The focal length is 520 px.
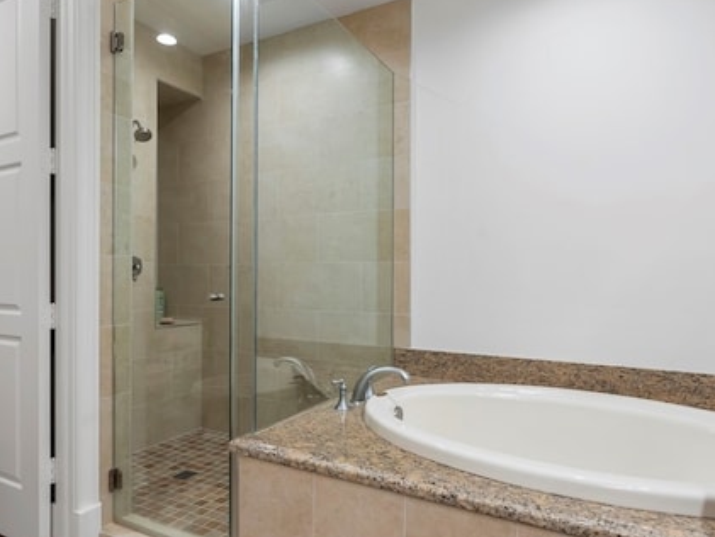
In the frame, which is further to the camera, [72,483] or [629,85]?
[629,85]

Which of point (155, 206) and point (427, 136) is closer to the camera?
point (155, 206)

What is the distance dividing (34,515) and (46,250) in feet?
3.12

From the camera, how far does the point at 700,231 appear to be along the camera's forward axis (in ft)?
6.77

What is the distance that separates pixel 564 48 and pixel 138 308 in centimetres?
209

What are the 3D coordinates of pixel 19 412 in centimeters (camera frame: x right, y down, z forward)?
(-124, 53, 187)

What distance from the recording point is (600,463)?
6.46ft

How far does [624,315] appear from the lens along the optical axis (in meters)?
2.19

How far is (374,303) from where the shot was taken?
2581 millimetres

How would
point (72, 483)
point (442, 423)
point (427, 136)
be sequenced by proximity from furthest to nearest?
1. point (427, 136)
2. point (442, 423)
3. point (72, 483)

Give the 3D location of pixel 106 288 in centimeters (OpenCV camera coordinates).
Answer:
(-93, 7, 190)

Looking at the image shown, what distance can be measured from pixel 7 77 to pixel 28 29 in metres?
0.20

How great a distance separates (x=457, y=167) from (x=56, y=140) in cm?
170

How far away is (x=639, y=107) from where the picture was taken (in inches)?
84.8

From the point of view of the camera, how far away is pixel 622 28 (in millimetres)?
2191

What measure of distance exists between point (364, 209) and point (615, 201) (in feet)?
3.55

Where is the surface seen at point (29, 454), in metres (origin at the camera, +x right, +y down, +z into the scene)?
(-1.18, 0.67, 1.83)

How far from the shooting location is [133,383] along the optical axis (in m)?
1.99

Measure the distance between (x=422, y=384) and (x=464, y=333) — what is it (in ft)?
1.20

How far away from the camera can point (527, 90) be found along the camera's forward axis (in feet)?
7.77

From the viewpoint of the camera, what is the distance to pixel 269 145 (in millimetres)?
1936

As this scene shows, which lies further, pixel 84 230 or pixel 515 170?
pixel 515 170

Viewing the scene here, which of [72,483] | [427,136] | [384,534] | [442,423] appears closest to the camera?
[384,534]
